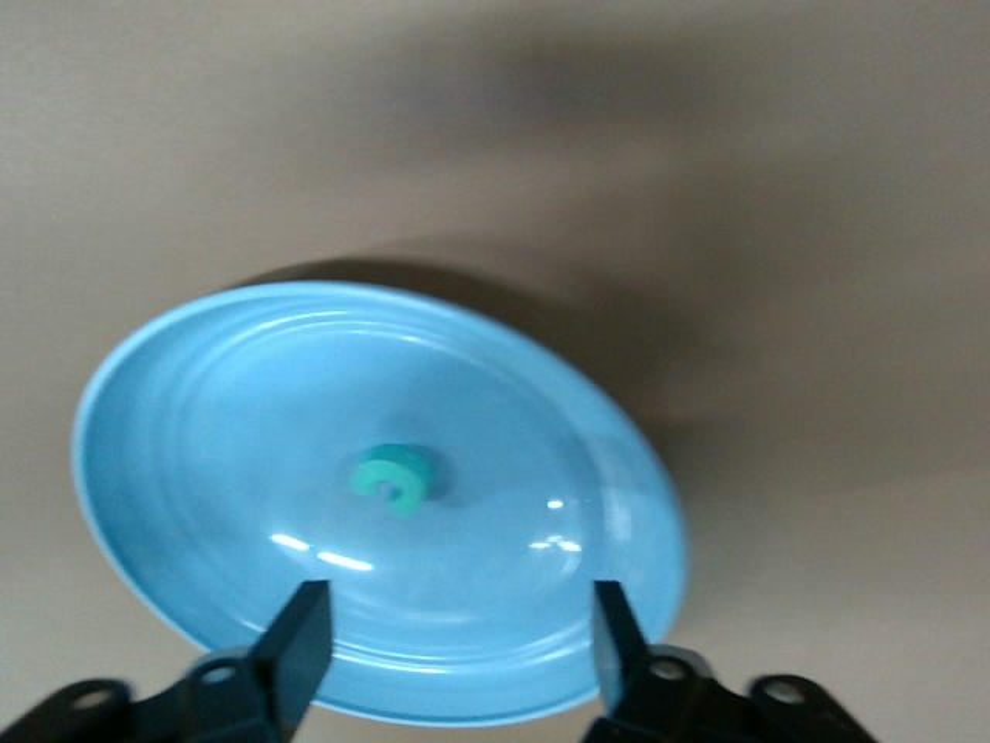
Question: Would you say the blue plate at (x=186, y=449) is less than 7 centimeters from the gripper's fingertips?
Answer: No.

